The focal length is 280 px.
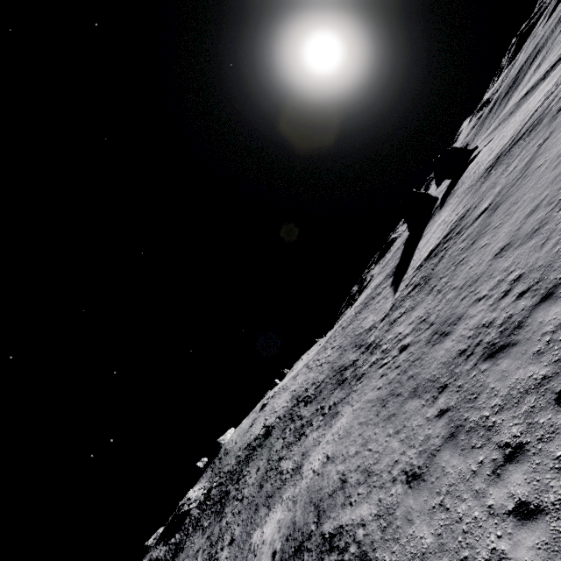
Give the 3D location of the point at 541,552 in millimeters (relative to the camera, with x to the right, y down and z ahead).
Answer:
(3455, 3606, 3717)

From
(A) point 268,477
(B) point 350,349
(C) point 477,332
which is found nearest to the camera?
(C) point 477,332

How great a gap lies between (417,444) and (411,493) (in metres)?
1.51

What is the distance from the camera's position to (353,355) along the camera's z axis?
28891mm

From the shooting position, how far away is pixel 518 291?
27.2 feet

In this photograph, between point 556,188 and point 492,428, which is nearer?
point 492,428

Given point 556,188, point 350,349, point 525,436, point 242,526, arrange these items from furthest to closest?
1. point 350,349
2. point 242,526
3. point 556,188
4. point 525,436

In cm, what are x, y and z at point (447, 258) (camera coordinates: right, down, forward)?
(1110, -149, 1864)

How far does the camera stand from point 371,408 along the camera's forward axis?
47.0 ft

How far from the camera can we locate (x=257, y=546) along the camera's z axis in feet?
57.8

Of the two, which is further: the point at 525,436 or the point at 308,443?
the point at 308,443

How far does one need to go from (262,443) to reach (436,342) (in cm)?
3422

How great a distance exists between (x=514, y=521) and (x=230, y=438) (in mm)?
68602

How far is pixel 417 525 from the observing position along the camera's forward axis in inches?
249

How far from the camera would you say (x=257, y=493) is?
25.5 metres

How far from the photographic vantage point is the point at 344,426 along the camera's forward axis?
16.3 metres

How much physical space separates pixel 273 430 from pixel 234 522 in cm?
1244

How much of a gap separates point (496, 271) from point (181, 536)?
54159mm

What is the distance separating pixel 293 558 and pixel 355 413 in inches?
278

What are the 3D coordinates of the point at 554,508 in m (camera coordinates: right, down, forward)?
(3.79, 3.16, 3.88)

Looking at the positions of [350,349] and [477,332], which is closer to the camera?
[477,332]

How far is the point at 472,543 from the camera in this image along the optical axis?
15.6 feet

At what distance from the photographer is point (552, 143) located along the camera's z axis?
13.4 metres
